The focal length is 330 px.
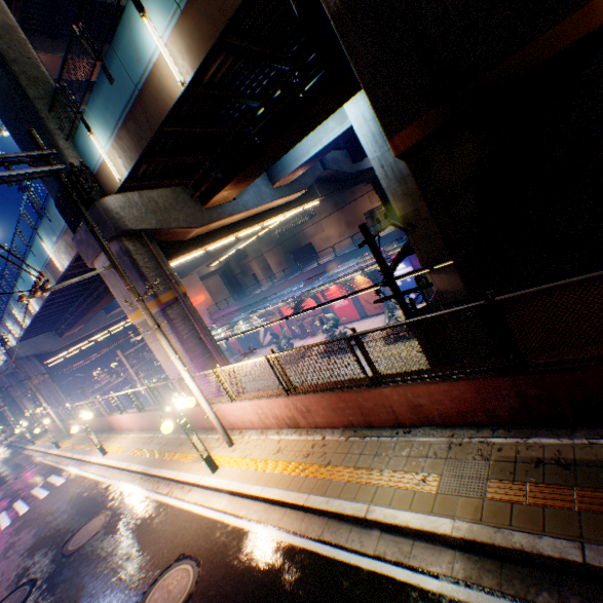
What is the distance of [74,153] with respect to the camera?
1263 cm

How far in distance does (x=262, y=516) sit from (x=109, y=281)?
1222 centimetres

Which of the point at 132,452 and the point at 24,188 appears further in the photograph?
the point at 24,188

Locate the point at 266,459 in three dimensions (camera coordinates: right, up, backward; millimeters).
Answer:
(-862, -3911, -8184)

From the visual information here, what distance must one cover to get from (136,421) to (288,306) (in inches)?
984

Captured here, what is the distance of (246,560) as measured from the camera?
597cm

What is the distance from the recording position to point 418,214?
50.9ft

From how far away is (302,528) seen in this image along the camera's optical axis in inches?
235

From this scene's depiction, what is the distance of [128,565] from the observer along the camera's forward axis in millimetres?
7543

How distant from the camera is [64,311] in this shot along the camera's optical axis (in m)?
30.9

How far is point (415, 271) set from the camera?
15.1 m

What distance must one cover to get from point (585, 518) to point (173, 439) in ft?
41.5

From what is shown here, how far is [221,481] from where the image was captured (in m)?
8.37

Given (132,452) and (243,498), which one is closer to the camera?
(243,498)

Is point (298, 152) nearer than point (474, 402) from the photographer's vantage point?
No

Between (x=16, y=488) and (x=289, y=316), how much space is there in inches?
742

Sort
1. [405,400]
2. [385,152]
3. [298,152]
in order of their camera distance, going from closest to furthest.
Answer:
[405,400] < [385,152] < [298,152]

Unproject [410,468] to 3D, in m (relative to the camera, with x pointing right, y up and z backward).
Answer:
(1.87, -2.86, -5.67)

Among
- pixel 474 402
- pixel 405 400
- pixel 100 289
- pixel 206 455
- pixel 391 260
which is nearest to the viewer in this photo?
pixel 474 402

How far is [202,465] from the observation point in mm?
9631

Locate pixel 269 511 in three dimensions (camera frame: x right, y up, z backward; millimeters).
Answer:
(-650, -4292, -6790)

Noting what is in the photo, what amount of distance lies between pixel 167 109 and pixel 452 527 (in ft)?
37.8

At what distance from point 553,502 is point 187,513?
7.77 meters
